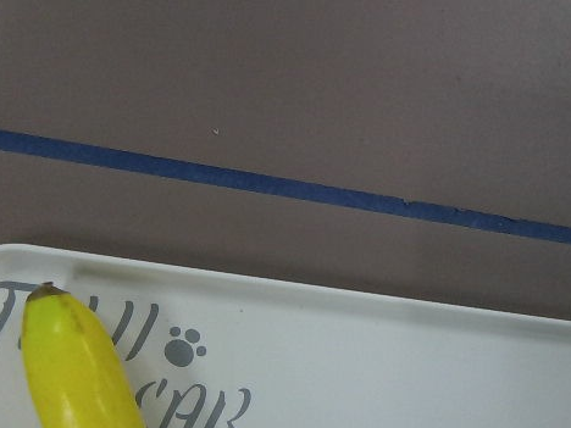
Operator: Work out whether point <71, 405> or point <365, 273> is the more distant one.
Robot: Point <365, 273>
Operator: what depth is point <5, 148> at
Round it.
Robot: 0.29 metres
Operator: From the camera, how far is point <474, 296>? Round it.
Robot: 0.31 metres
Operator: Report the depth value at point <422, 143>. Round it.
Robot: 0.32 metres
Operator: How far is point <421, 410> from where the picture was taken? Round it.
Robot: 0.29 metres
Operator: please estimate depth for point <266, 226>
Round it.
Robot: 0.30 metres
